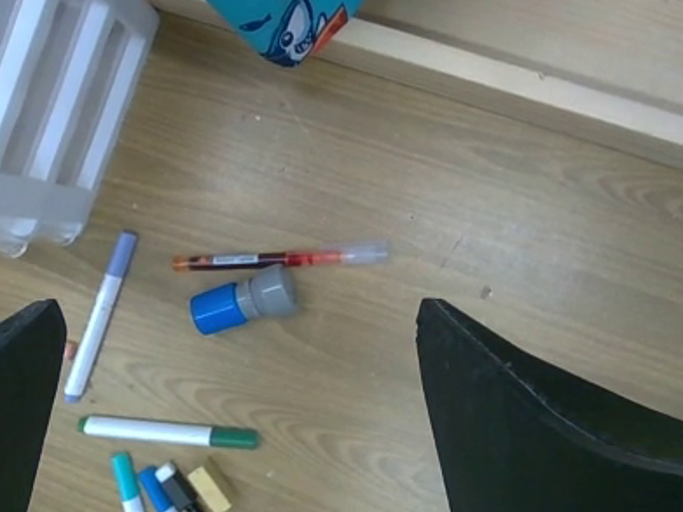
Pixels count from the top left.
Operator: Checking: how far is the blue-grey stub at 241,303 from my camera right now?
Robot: 42.9 cm
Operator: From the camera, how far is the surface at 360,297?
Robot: 45.4 cm
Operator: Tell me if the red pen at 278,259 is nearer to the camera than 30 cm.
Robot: no
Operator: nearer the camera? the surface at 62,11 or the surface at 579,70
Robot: the surface at 62,11
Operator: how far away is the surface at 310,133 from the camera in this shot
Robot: 45.4 cm
